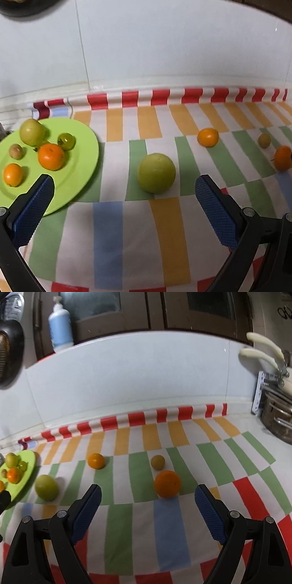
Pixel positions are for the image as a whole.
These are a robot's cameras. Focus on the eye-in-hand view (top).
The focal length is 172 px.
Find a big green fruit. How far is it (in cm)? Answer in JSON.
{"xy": [156, 173], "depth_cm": 18.7}
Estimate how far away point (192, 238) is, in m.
0.148
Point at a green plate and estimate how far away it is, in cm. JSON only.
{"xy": [82, 174], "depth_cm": 21.7}
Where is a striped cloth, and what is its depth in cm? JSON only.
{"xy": [115, 233], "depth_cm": 16.4}
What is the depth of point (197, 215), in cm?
16.9
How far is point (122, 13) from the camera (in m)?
0.278
